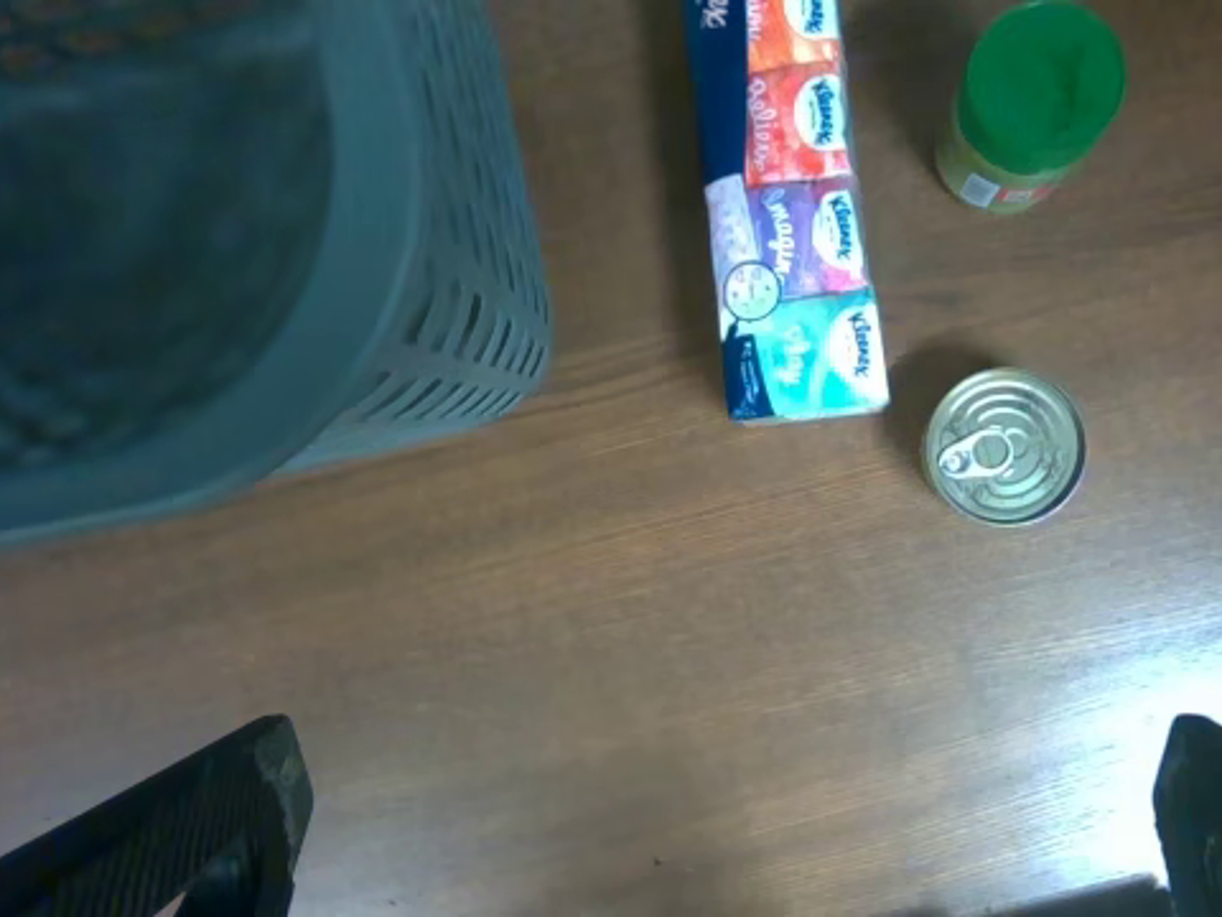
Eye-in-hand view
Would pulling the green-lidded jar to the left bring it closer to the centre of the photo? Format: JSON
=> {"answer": "yes"}
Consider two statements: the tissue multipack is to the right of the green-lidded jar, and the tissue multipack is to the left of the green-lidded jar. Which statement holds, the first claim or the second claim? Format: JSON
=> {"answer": "the second claim"}
